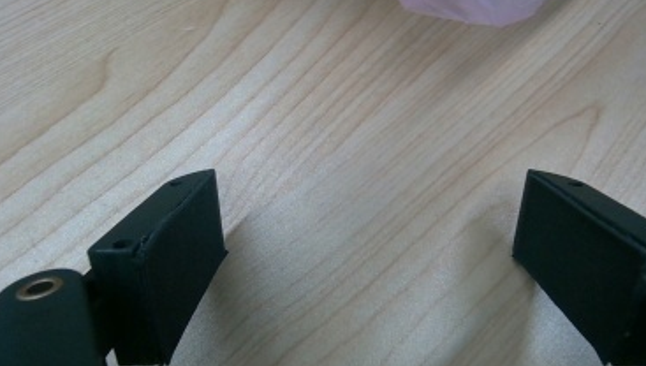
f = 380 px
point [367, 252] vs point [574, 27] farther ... point [574, 27]
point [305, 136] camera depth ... 11.8 centimeters
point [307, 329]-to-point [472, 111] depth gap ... 2.7 centimeters
